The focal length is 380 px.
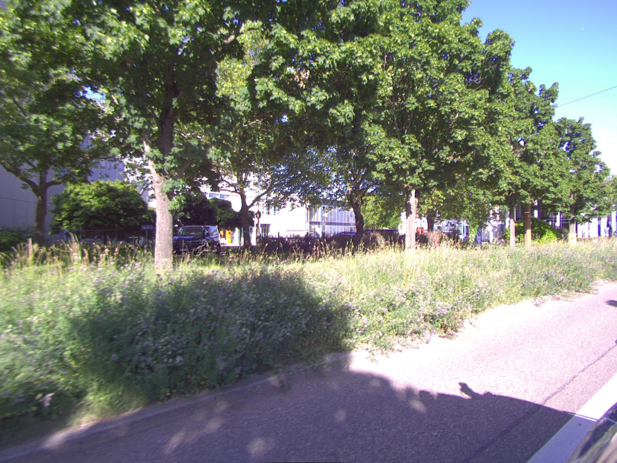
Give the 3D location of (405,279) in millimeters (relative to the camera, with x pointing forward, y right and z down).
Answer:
(6619, 1665, 800)

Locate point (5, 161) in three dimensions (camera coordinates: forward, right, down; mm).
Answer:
(14603, -11615, -2598)

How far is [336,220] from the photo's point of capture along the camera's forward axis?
74.4m

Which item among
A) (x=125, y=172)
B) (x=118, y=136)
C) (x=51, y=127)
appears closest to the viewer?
(x=51, y=127)

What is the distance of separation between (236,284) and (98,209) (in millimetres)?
26121

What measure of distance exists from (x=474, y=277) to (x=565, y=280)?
2.76 m

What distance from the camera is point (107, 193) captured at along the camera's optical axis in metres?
29.2

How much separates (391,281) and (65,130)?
9313 mm

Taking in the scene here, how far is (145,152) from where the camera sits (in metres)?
10.2

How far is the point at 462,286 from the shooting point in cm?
644

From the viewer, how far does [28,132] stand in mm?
9521

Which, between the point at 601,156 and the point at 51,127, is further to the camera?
the point at 601,156

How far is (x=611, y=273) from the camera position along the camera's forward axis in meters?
11.5

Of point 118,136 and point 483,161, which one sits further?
point 483,161

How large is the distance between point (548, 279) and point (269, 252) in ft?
59.3

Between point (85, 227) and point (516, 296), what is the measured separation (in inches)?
1182

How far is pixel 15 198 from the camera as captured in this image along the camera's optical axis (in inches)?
1213

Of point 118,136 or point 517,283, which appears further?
point 118,136

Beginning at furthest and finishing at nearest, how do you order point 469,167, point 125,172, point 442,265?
point 125,172 > point 469,167 > point 442,265

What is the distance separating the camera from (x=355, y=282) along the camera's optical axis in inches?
245

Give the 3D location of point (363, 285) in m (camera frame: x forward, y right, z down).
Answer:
(7.16, 1.02, 0.97)

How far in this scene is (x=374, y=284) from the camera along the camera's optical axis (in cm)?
675

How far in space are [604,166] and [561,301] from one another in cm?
3094
